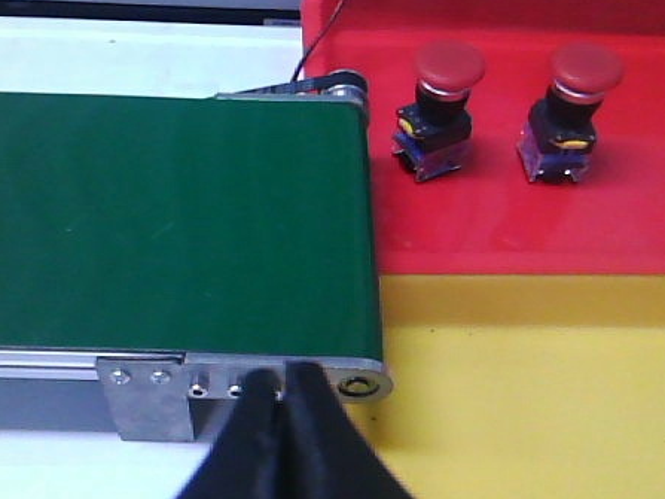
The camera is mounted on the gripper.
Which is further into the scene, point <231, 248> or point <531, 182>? point <531, 182>
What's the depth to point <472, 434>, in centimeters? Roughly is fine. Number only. 34
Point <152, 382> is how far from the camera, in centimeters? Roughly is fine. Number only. 28
